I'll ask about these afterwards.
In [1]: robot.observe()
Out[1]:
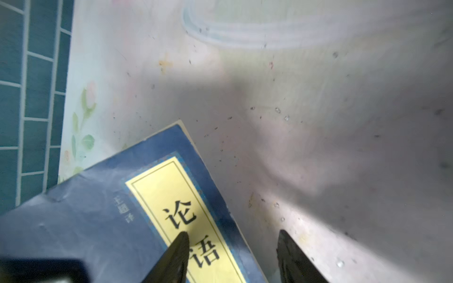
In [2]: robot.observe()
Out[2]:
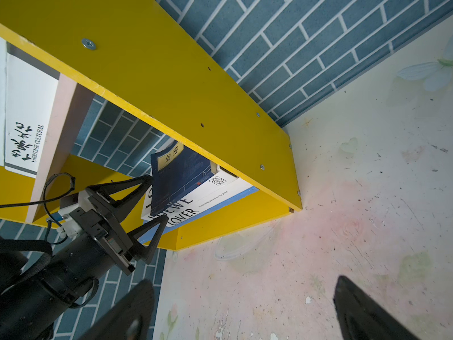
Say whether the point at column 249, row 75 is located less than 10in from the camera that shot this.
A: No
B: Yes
A
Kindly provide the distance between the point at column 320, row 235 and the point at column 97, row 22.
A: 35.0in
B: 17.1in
B
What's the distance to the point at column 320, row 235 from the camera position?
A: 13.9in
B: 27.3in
A
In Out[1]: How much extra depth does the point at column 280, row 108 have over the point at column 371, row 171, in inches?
1.0in
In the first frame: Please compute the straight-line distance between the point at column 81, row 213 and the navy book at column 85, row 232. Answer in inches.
0.4in
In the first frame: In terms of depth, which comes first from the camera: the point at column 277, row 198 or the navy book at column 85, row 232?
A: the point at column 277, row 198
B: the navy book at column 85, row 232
B
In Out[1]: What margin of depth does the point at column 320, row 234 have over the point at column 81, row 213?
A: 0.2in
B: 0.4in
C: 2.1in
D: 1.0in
D
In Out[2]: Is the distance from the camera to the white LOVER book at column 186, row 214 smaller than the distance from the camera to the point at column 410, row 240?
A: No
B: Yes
A
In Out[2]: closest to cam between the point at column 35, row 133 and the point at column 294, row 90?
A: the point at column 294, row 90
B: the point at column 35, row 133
B
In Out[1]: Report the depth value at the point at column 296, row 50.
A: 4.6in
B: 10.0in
A
